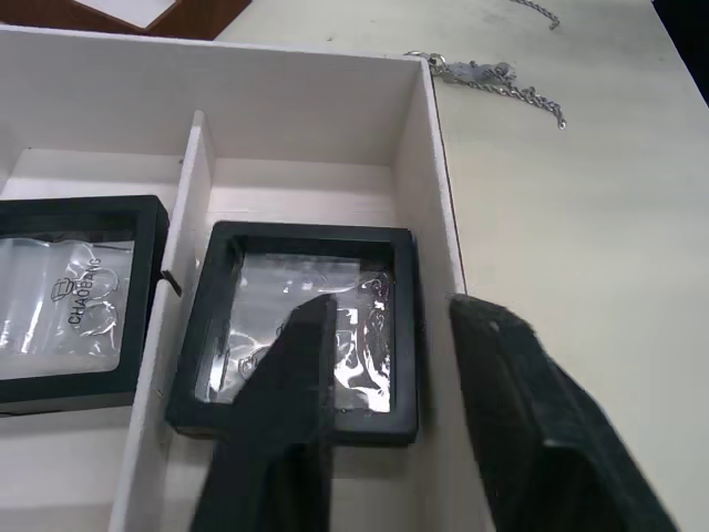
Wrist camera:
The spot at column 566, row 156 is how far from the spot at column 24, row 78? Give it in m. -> 0.231 m
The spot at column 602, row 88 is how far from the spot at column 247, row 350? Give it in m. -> 0.237 m
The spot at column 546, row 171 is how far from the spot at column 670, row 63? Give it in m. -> 0.134 m
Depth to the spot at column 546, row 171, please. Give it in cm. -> 20.9 cm
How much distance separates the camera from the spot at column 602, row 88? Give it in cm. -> 24.4 cm
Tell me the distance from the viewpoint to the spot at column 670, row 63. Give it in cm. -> 26.1 cm
